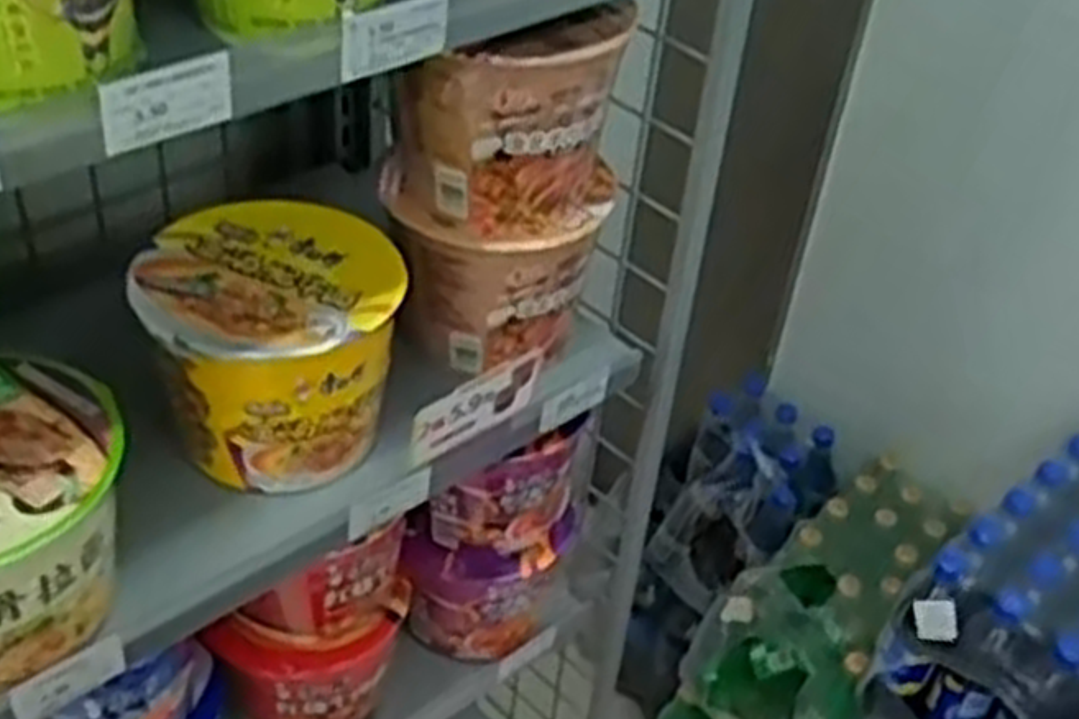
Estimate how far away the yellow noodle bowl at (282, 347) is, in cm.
67.9
